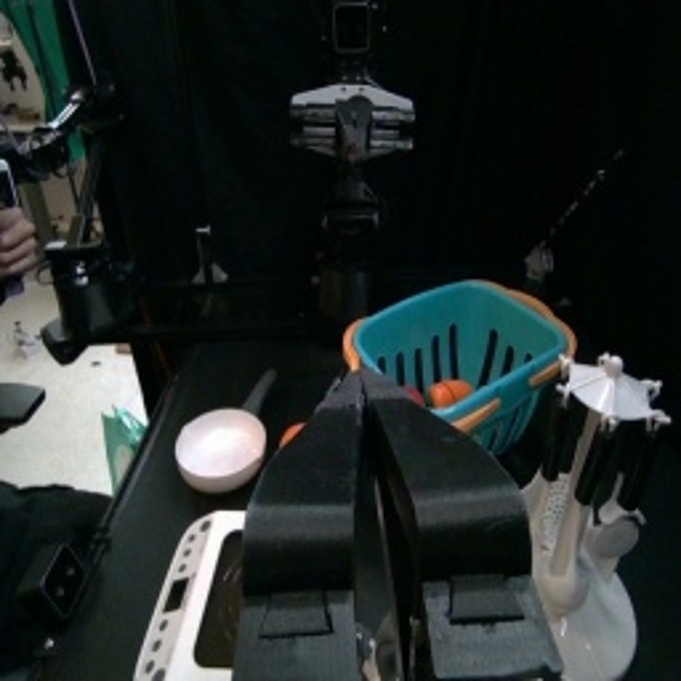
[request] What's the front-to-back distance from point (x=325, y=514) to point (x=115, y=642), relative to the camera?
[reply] approx. 0.335 m
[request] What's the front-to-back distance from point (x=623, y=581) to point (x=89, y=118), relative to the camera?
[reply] approx. 0.306 m
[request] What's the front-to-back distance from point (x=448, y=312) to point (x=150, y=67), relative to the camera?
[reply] approx. 0.161 m
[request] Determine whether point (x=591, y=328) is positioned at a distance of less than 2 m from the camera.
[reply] yes
